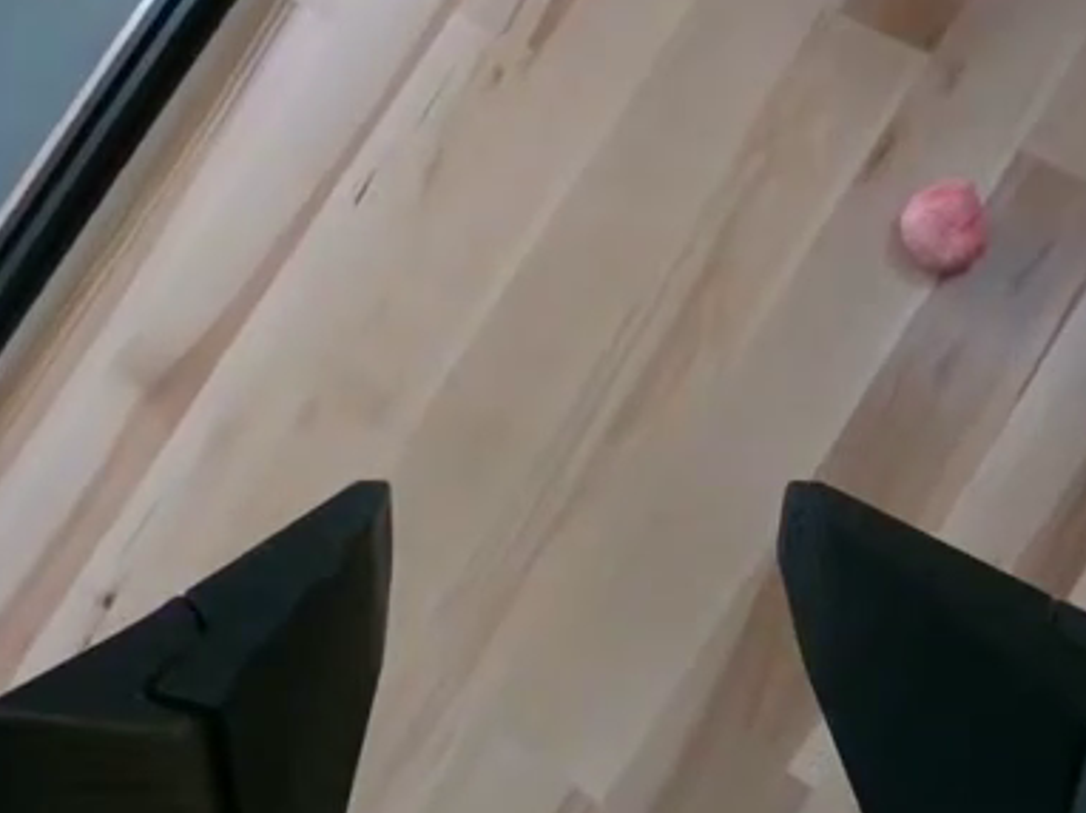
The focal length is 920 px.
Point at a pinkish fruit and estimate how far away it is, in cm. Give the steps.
Position in the image: (942, 220)
Edges: (941, 180), (941, 277)
Size in pixels = 277 − 180 = 97 px
Real size ≈ 3.4 cm
Depth = focal length × real size / size in pixels = 920 × 3.4 / 97 = 32.2 cm
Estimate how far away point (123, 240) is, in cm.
40.6
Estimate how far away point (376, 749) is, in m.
0.343
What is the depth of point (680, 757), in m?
0.320
